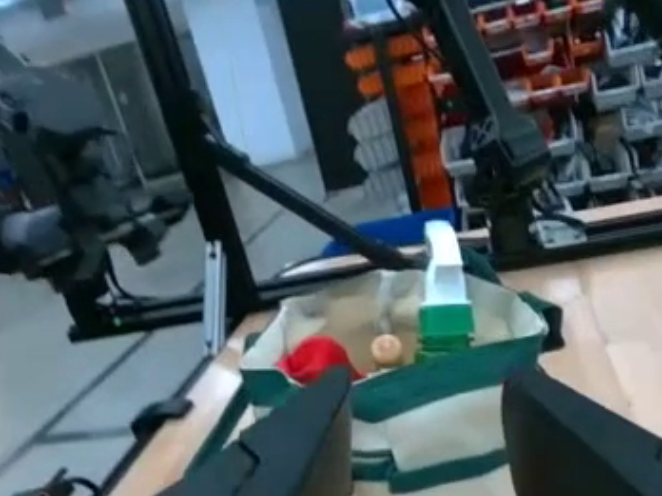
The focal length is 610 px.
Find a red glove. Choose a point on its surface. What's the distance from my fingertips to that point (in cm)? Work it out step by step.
Where the fingertips would meet: at (423, 387), depth ≈ 10.9 cm
Red glove: at (295, 363), depth ≈ 34.0 cm
Ahead = object depth − fingertip depth = 34.0 − 10.9 = 23.1 cm
Right of the fingertips ≈ -4.8 cm
Down from the fingertips ≈ 2.6 cm
Total distance = √(ahead² + right² + down²) = √(23.1² + (-4.8)² + 2.6²) = 23.7 cm
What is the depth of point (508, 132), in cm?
68.8
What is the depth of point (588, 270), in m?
0.689
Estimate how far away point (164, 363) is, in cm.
300.8
